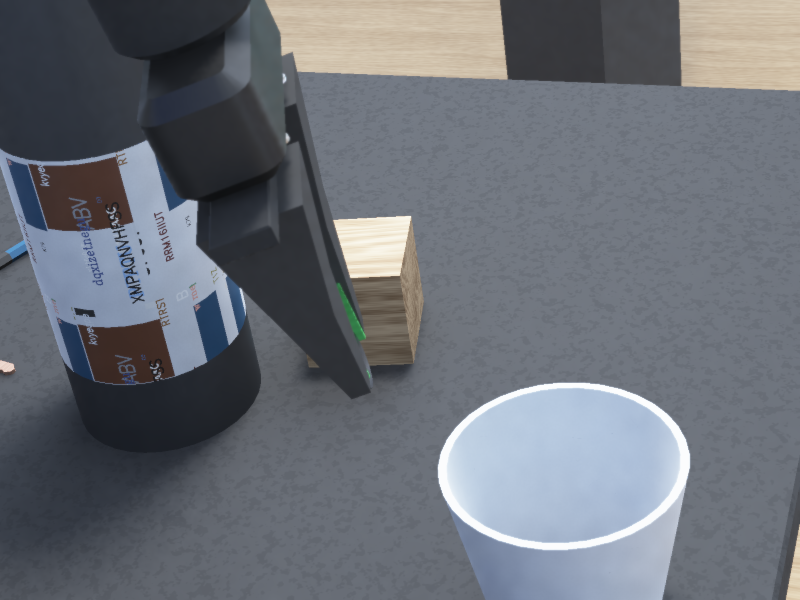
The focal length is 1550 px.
Query: Say which is nearer to the lens: the cup seen at (567, 493) or the spot at pixel (514, 554).
Result: Closer: the spot at pixel (514, 554)
Query: From the camera, how far is the spot at pixel (389, 324) (centimeters)?
Result: Maybe 72.9 cm.
Query: Compare the depth of the spot at pixel (557, 77) and the spot at pixel (316, 577); which is closer to the camera?
Result: The spot at pixel (316, 577), it seems.
Query: Which has more distance from the camera: the spot at pixel (124, 58) or the spot at pixel (357, 207)?
Result: The spot at pixel (357, 207) lies farther out.
Query: The cup seen at (567, 493) to the spot at pixel (557, 77), how far (centimeters)?
Result: Best guess: 134.7 cm.
Query: From the camera's point of view, is the spot at pixel (783, 380) more than 40 cm away?
Result: Yes
Query: Tell me how far it is between the spot at pixel (124, 58) and the spot at pixel (514, 554). Answer in centimeters.
Result: About 24.7 cm apart.
